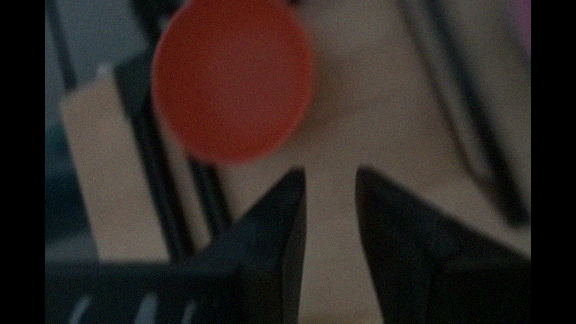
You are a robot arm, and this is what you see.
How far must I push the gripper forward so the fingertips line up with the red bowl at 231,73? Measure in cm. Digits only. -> 27.1
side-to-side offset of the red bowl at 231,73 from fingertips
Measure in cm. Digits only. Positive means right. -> -8.0
